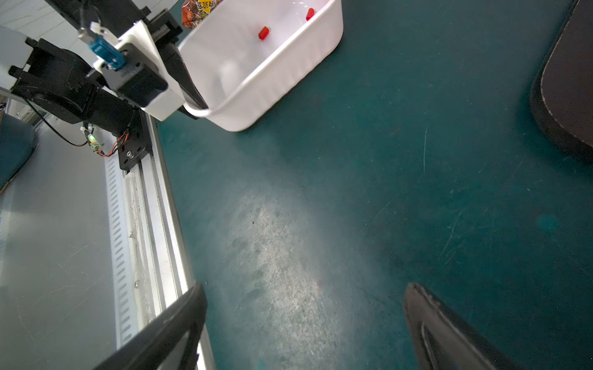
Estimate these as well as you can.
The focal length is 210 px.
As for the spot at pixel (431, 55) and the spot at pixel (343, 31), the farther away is the spot at pixel (343, 31).
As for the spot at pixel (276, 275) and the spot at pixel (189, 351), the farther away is the spot at pixel (276, 275).
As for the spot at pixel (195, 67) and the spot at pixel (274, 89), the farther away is the spot at pixel (195, 67).
